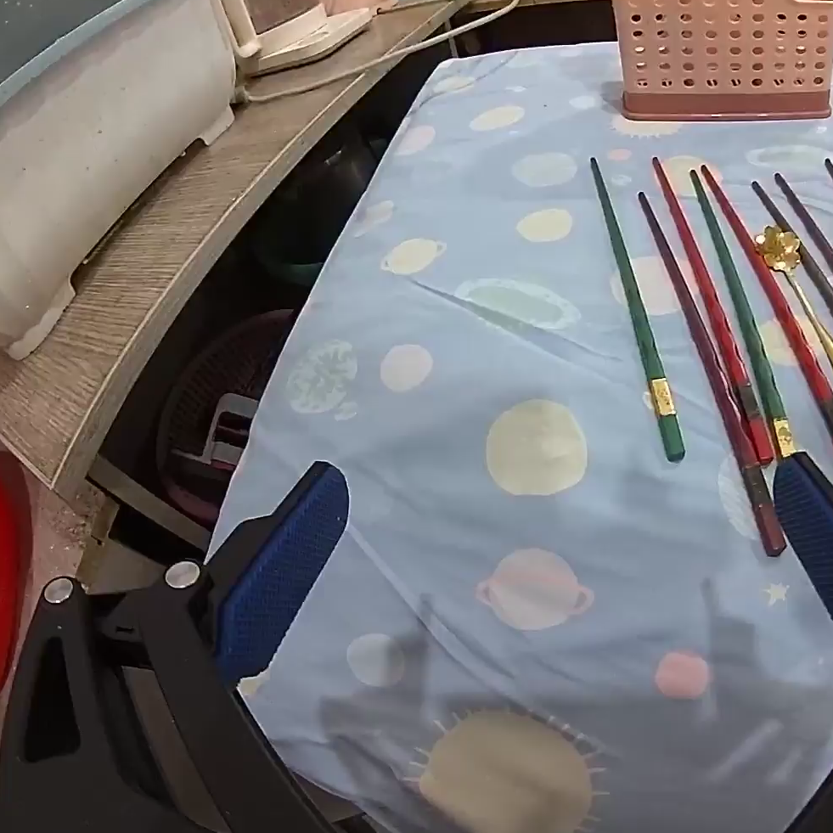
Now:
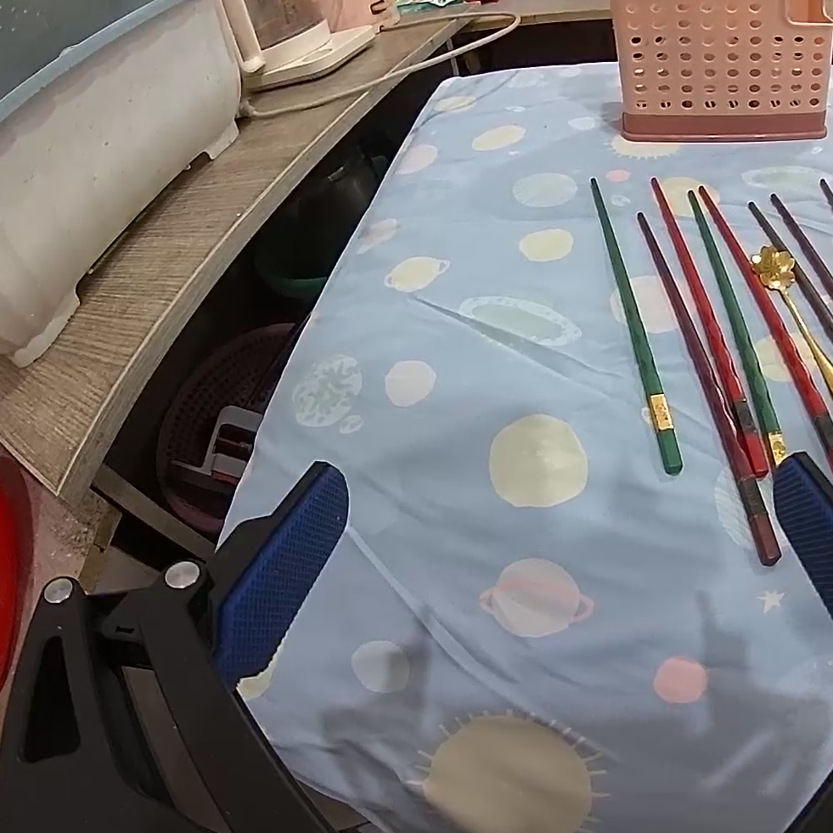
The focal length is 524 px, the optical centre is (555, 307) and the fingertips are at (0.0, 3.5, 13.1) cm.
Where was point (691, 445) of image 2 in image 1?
[694, 431]
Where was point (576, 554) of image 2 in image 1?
[575, 543]
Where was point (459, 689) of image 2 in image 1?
[456, 684]
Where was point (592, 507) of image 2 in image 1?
[592, 495]
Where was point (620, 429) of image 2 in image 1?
[620, 414]
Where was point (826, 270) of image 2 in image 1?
[832, 251]
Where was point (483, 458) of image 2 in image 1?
[480, 446]
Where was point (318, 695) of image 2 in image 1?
[314, 690]
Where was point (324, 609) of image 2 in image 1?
[322, 604]
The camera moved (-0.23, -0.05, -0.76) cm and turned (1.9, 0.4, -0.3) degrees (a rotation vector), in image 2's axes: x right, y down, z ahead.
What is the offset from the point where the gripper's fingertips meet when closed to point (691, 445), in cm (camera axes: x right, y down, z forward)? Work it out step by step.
Match in image 1: (694, 431)
Lens distortion: small
Corrected for the turn = (694, 431) rotated by (-1.9, -0.4, 0.3) degrees = (691, 450)
Shift in y = 450 - 445 = 5 px, too small to triangulate
Depth by eye ≈ 22.7 cm
Right of the camera ≈ 6.2 cm
Down from the camera ≈ 6.3 cm
Offset = (right, down, depth) - fingertips = (6.2, 6.3, 22.7) - (0.0, 3.5, 13.1) = (6.2, 2.8, 9.6) cm
Between the fingers? no
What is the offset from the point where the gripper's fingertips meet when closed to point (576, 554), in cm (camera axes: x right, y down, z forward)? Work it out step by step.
Match in image 1: (575, 543)
Lens distortion: too large to triangulate
Depth by eye ≈ 19.9 cm
Right of the camera ≈ 0.9 cm
Down from the camera ≈ 10.2 cm
Offset = (right, down, depth) - fingertips = (0.9, 10.2, 19.9) - (0.0, 3.5, 13.1) = (0.9, 6.7, 6.8) cm
Between the fingers? no
